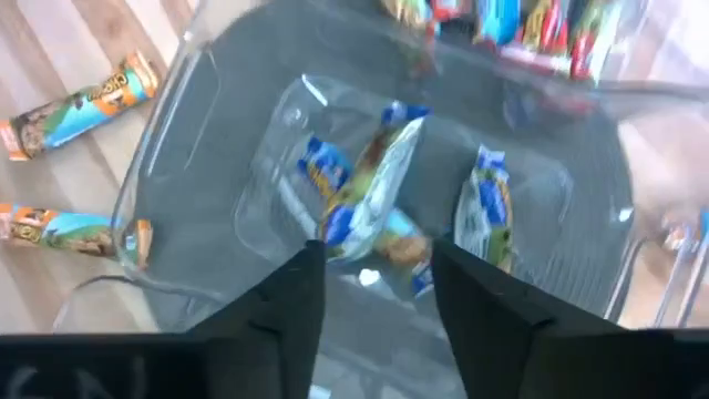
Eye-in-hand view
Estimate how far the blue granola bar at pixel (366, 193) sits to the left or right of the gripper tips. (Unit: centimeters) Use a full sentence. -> The TCP must translate sideways to align with the blue granola bar at pixel (366, 193), by 0.2 centimeters left.
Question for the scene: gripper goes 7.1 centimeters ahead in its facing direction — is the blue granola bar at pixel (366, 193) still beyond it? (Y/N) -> Y
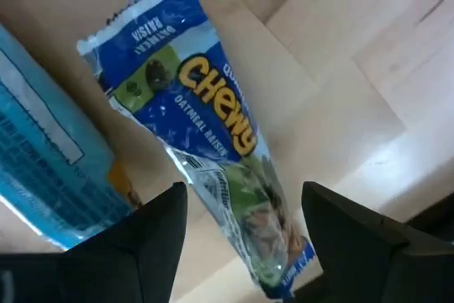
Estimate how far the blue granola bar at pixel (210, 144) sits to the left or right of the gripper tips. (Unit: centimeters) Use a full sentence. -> The TCP must translate sideways to align with the blue granola bar at pixel (210, 144), by 1.5 centimeters left.
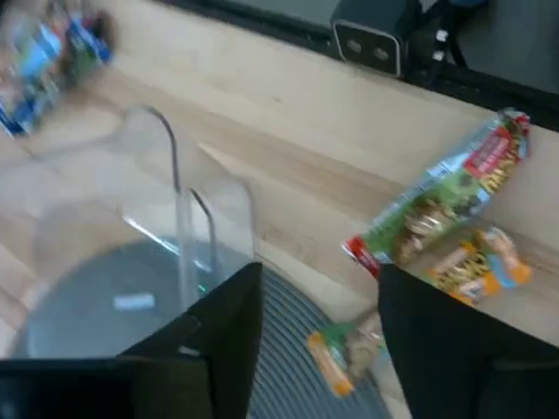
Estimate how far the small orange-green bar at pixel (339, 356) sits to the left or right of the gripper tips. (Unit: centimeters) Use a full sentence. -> The TCP must translate sideways to align with the small orange-green bar at pixel (339, 356), by 2.2 centimeters right.
